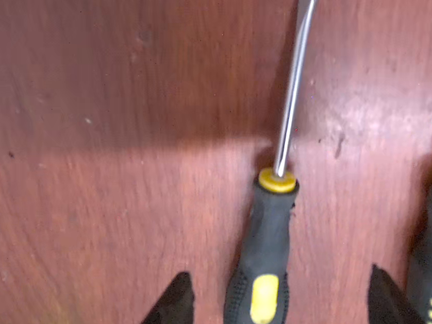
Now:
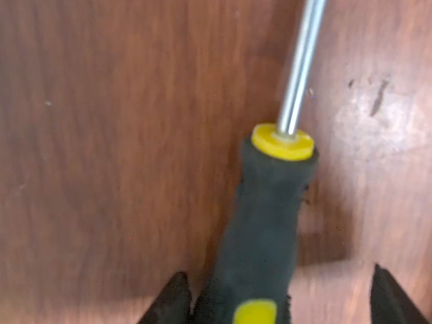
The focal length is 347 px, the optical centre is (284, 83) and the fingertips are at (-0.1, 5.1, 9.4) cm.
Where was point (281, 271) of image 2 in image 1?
[280, 258]
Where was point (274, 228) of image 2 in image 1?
[274, 233]
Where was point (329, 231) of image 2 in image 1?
[315, 233]
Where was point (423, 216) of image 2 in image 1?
[379, 222]
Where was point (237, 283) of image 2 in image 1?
[254, 266]
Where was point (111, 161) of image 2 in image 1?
[177, 194]
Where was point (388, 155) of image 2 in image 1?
[349, 183]
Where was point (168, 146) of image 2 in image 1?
[210, 184]
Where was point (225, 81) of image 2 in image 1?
[242, 144]
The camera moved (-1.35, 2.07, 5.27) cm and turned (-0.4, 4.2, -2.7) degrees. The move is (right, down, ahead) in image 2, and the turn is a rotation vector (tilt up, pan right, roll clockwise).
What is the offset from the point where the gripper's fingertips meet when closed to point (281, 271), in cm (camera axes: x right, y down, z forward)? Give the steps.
Match in image 1: (280, 258)
Lens distortion: small
With the camera's turn undone = (280, 258) rotated by (0.4, -4.2, 2.7) degrees = (246, 255)
Shift in x = 246 - 281 = -35 px
Pixels from centre = 246 - 284 = -38 px
Depth = (focal length · move right - pixels from centre · move ahead) / shift = (347 · (-1.35) - (-38) · 5.27) / (-35) = (-468.45 - (-200.26)) / (-35) = -268.19 / (-35) = 7.7 cm
Right of the camera ≈ -0.1 cm
Down from the camera ≈ 3.9 cm
Offset = (right, down, depth) - fingertips = (-0.1, 3.9, 7.7) - (-0.1, 5.1, 9.4) = (0.0, -1.2, -1.7) cm
Is that point where the fingertips would close? no
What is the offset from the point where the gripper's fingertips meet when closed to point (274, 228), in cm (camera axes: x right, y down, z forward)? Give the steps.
Match in image 1: (274, 233)
Lens distortion: small
With the camera's turn undone = (274, 233) rotated by (0.4, -4.2, 2.7) degrees = (241, 230)
Shift in x = 241 - 274 = -33 px
Pixels from centre = 241 - 284 = -43 px
Depth = (focal length · move right - pixels from centre · move ahead) / shift = (347 · (-1.35) - (-43) · 5.27) / (-33) = (-468.45 - (-226.61)) / (-33) = -241.84 / (-33) = 7.3 cm
Right of the camera ≈ -0.2 cm
Down from the camera ≈ 2.8 cm
Offset = (right, down, depth) - fingertips = (-0.2, 2.8, 7.3) - (-0.1, 5.1, 9.4) = (-0.1, -2.3, -2.1) cm
Is that point where the fingertips would close? no
